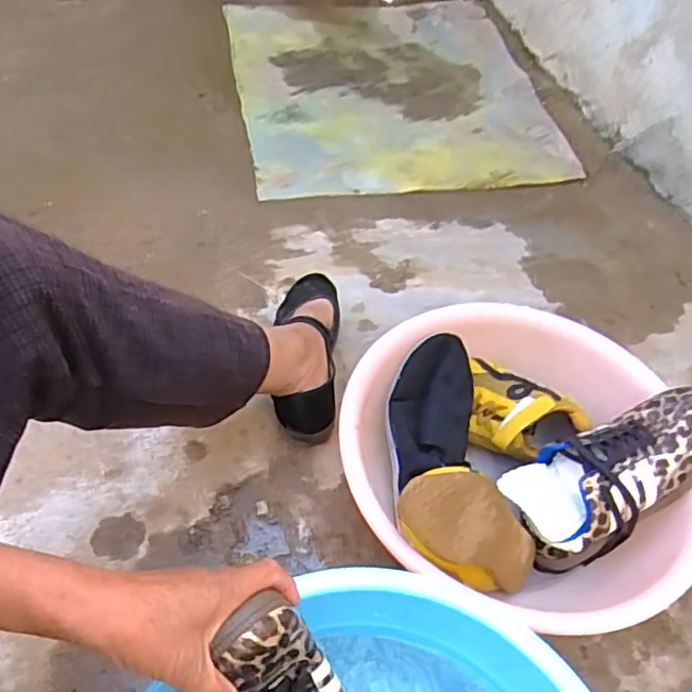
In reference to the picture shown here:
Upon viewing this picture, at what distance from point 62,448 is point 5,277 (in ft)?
1.15

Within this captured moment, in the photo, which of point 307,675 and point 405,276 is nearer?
point 307,675

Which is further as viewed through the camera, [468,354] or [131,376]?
[468,354]

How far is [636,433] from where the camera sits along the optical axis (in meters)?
0.65

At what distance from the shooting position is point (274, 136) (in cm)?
118.3

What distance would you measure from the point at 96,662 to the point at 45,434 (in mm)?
263

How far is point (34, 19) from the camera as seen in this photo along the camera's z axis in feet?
4.49

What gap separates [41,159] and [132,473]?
64.1cm

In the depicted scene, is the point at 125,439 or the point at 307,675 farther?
the point at 125,439

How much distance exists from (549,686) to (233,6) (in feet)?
4.74

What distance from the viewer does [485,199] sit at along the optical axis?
112.8 cm

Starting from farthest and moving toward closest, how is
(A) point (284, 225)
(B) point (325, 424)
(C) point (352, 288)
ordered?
(A) point (284, 225)
(C) point (352, 288)
(B) point (325, 424)

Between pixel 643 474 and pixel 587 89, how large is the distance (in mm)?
912

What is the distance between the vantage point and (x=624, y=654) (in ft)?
2.03

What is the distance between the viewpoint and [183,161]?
1132mm

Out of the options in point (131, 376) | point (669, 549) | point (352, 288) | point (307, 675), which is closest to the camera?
point (307, 675)

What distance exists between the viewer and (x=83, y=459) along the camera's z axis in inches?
26.74

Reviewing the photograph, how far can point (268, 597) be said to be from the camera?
1.287 feet

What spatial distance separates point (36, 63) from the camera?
1.31 m

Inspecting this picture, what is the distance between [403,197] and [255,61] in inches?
18.52

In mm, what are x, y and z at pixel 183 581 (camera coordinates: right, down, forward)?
(-98, 143, 361)

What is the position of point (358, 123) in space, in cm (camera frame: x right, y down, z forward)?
(1.9, -38.7, 123.6)

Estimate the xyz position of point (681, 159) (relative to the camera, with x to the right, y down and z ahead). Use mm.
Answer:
(537, -286, 1120)
